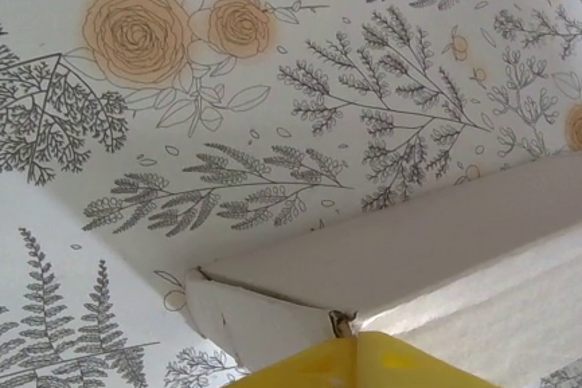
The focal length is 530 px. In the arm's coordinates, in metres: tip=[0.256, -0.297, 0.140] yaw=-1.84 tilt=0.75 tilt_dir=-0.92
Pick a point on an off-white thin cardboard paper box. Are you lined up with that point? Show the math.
Off-white thin cardboard paper box: pixel (511, 271)
Spot straight below the gripper: (265, 326)
Offset right in the picture ≈ 0.052 m
Offset up in the picture ≈ 0.013 m
Picture right, in the arm's axes = (cos(yaw), sin(yaw)) = (cos(-1.84), sin(-1.84)) = (-0.266, -0.964)
Picture up, in the arm's axes = (-sin(yaw), cos(yaw)) = (0.964, -0.266)
Move = offset right × picture right + offset up × picture up = 0.052 × (-0.266, -0.964) + 0.013 × (0.964, -0.266) = (-0.001, -0.054) m
Target = tip + move = (0.256, -0.297) + (-0.001, -0.054) = (0.255, -0.351) m
Length of the move = √((-0.001)² + (-0.054)²) = 0.054 m
Lined up (within 0.02 m)? 0.054 ≥ 0.02, so no
